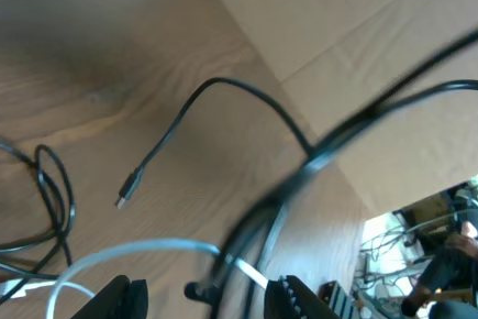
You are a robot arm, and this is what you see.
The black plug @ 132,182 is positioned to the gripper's left.
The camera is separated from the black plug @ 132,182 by 41.5 centimetres.
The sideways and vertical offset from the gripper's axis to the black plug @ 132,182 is 8.7 centimetres left and 12.3 centimetres down.
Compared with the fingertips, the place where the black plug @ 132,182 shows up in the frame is higher.
